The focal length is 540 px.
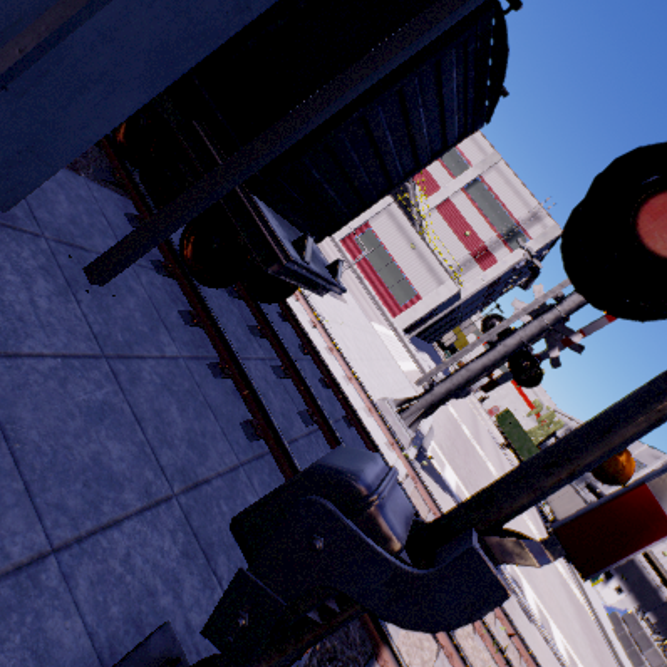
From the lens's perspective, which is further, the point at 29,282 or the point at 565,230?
the point at 29,282

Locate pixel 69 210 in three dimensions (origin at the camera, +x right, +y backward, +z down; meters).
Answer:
(-2.68, -5.36, -1.28)

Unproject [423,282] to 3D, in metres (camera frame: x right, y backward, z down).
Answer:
(6.31, -37.48, -3.78)

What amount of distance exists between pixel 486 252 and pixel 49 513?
44.3 m

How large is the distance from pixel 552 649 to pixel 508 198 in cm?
3568

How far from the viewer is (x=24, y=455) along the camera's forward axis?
127 inches

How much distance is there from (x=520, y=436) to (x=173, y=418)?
6428 cm

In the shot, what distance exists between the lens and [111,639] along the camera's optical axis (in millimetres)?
3074

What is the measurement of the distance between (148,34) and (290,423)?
16.7ft

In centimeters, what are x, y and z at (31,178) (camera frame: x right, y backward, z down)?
(-241, -418, -125)

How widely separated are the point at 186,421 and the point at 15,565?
2.26 m

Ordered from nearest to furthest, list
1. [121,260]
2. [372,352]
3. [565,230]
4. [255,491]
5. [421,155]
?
1. [565,230]
2. [121,260]
3. [255,491]
4. [421,155]
5. [372,352]

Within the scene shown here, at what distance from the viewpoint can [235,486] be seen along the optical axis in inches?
202

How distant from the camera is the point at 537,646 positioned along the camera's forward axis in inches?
563

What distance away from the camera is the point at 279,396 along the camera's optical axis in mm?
7603

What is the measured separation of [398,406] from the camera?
537 inches

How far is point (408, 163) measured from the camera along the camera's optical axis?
8070 mm

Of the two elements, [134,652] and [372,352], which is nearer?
[134,652]

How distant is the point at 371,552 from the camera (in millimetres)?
2403

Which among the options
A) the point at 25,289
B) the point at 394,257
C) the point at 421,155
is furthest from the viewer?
the point at 394,257

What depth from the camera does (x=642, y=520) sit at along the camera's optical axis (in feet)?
8.09

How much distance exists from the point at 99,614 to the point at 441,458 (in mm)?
17305

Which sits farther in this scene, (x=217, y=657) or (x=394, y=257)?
(x=394, y=257)
